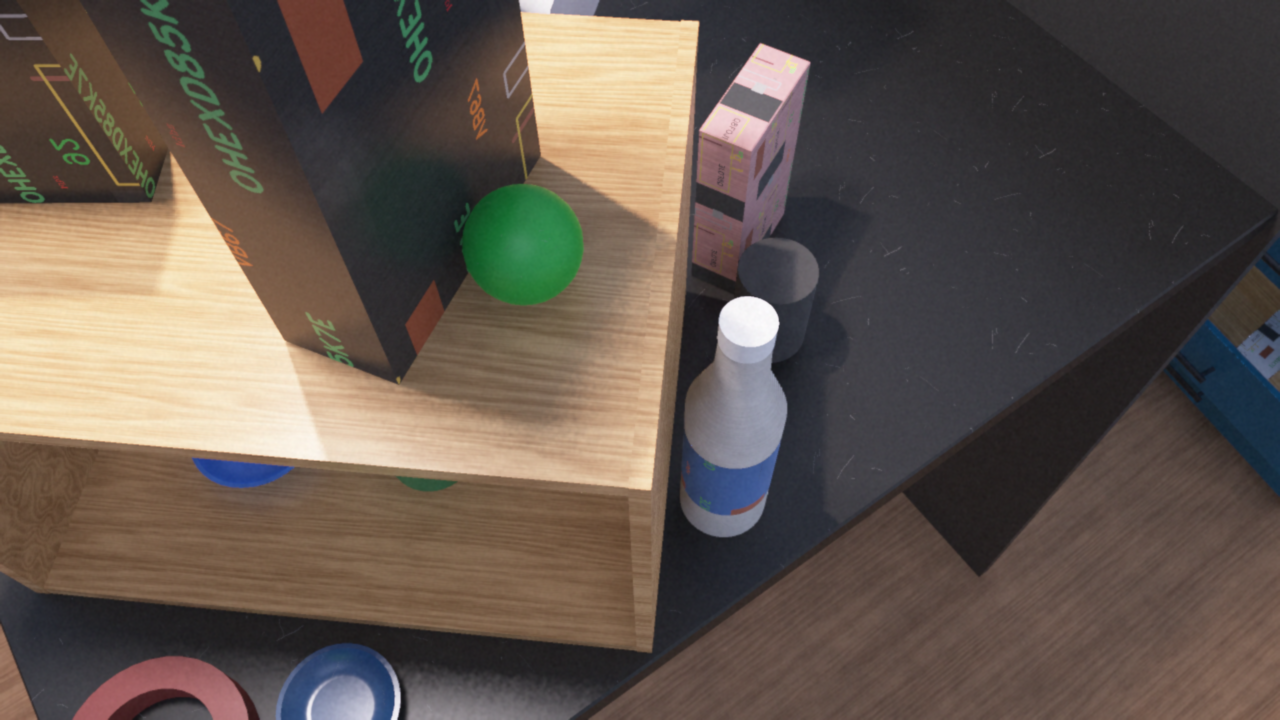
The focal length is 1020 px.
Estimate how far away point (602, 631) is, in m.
0.664
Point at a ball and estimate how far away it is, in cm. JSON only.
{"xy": [522, 244], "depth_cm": 43.7}
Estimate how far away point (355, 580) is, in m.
0.683
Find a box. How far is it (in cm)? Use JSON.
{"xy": [746, 163], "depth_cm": 67.4}
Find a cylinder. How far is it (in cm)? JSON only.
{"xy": [781, 287], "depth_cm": 71.1}
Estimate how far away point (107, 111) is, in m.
0.472
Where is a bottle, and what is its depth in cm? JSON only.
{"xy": [733, 424], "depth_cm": 57.3}
